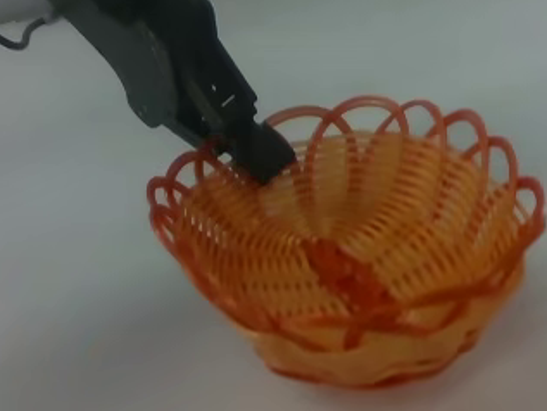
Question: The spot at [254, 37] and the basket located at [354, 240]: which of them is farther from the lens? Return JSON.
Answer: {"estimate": "spot at [254, 37]"}

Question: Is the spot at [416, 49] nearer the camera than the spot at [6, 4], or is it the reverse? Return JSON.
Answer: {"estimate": "spot at [416, 49]"}

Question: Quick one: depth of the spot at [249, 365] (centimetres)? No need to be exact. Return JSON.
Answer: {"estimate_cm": 40}

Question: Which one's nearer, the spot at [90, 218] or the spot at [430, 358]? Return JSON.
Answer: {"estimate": "spot at [430, 358]"}

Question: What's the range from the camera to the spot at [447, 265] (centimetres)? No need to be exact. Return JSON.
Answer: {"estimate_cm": 40}

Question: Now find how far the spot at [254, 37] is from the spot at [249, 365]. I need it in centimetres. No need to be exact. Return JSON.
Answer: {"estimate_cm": 37}

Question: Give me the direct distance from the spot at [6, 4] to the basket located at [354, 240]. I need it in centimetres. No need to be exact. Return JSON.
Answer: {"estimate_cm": 53}

